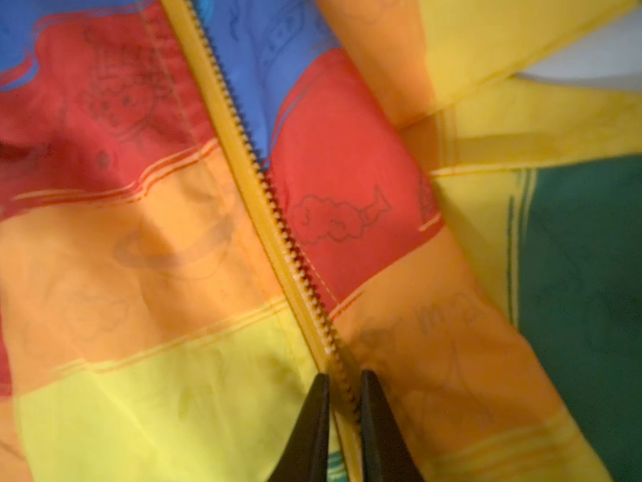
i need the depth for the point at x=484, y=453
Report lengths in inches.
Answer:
3.0 inches
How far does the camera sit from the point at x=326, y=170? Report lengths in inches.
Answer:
3.4 inches
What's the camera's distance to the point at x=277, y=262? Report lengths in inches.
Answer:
3.7 inches
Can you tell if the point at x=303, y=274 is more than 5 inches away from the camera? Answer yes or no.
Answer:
No
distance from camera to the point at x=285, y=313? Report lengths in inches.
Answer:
3.9 inches
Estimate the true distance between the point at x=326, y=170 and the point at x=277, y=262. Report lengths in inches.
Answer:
1.3 inches
